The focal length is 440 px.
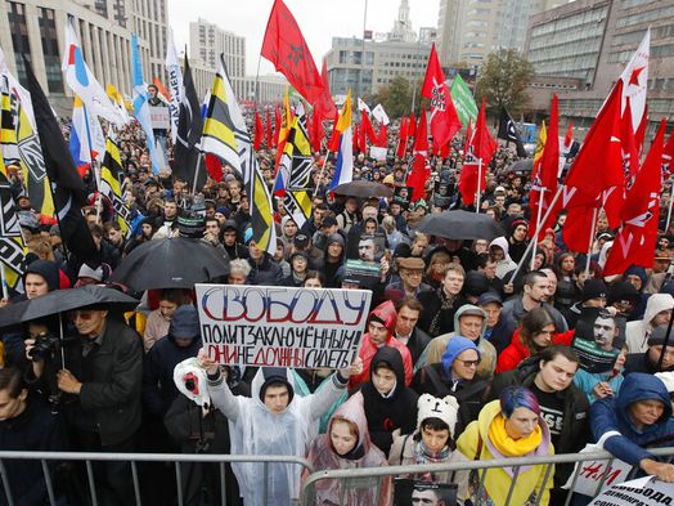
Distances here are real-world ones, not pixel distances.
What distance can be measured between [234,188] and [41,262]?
691 cm

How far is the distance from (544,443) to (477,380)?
0.88 meters

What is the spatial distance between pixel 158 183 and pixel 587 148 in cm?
934

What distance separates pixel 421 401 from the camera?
9.46 feet

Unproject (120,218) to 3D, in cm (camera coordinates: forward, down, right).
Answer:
(716, -58, -362)

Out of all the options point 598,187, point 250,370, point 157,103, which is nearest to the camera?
point 250,370

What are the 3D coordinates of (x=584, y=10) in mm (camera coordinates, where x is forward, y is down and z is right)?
(59435, -31807, 32376)

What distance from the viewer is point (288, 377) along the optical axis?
2.97 m

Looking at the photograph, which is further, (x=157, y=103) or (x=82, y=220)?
(x=157, y=103)

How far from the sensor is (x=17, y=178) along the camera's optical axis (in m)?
10.1

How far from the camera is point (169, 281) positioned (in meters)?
3.79

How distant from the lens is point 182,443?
3.04 m

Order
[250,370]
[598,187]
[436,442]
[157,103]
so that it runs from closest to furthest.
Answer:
[436,442] → [250,370] → [598,187] → [157,103]

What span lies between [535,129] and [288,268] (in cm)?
2735

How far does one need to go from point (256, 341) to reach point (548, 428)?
75.8 inches

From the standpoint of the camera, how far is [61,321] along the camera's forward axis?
2.99m

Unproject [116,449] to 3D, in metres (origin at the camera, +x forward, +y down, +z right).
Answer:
(3.10, 1.41, -1.58)

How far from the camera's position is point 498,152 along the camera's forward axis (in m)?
30.5

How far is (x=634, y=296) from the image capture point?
17.0ft

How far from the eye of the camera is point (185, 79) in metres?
7.11

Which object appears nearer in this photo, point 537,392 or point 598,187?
point 537,392

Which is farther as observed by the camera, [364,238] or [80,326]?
[364,238]

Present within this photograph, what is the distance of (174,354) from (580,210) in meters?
5.03
